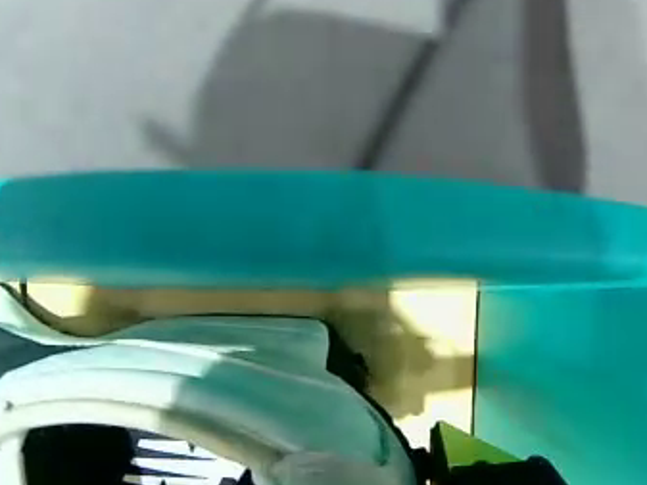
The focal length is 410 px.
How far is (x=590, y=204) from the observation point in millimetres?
33

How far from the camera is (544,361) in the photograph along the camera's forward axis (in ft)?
0.37

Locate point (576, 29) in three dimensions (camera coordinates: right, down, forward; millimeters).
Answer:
(147, -140, 192)

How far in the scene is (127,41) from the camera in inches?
6.92

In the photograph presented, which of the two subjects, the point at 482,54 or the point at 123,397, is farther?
the point at 482,54

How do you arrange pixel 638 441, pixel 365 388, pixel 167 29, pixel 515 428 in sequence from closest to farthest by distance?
pixel 638 441 → pixel 515 428 → pixel 365 388 → pixel 167 29

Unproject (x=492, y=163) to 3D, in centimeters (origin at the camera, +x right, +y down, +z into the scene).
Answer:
(7.8, -3.9, 17.8)

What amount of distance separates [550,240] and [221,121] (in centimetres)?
16.5

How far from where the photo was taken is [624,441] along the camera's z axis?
6.9cm

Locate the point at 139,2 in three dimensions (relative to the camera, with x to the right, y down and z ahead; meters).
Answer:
(-0.109, -0.130, 0.178)

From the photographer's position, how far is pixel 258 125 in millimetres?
174

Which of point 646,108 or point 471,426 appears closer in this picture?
point 471,426

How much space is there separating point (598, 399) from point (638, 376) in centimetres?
1.7

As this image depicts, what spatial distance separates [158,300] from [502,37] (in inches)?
8.38

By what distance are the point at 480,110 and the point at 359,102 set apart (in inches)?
2.34

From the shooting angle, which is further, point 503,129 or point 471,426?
point 503,129

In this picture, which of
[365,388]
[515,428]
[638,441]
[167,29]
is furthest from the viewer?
[167,29]

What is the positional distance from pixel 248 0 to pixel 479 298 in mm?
185

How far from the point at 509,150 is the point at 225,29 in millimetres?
153

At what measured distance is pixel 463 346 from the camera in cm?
16.4

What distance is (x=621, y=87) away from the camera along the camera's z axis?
190 millimetres

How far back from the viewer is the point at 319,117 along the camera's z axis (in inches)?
6.92

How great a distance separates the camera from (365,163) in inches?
6.88
